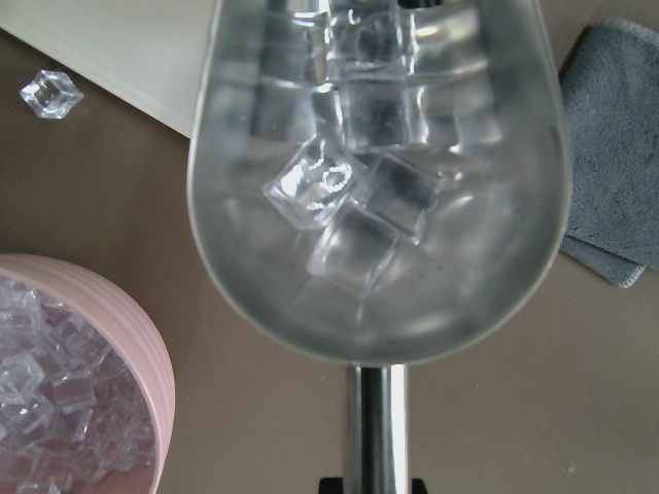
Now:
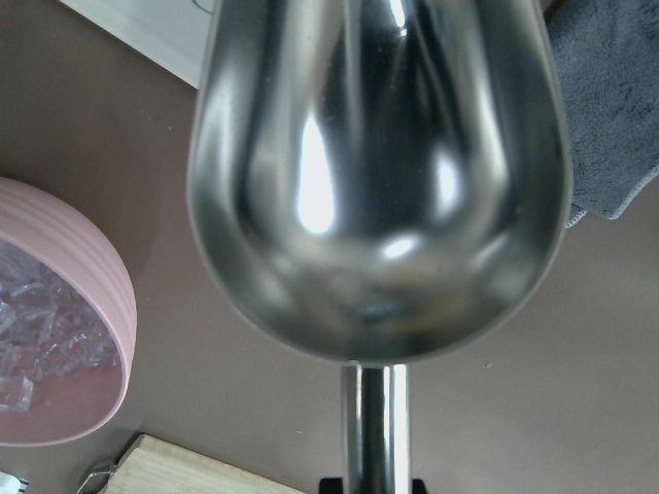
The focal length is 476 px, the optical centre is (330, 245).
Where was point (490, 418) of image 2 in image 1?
out of view
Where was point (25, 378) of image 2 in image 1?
[53, 485]
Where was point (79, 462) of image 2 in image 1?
out of view
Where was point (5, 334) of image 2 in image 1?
[39, 431]
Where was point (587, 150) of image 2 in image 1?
[627, 201]
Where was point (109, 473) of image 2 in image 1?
out of view
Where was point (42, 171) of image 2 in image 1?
[99, 261]
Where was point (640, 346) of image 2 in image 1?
out of view
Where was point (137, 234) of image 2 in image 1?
[181, 322]
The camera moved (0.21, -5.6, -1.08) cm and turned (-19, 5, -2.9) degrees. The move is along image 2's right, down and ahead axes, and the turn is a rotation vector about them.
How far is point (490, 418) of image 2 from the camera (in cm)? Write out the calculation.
Match in image 1: out of view, so can't triangulate
Depth ~ 46.1 cm
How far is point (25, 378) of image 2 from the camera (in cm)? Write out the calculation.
Match in image 1: (53, 485)
Lens distortion: small
Without the rotation = (53, 485) rotated by (19, -5, 2.9) degrees = (18, 303)
Shift in y = 303 - 378 = -75 px
Pixels from centre = 303 - 245 = 58 px
Depth = (focal length * move down - pixels from centre * move ahead) / shift = (476 * (-5.6) - 58 * (-1.08)) / (-75) = (-2665.6 - (-62.64)) / (-75) = -2602.96 / (-75) = 34.7 cm
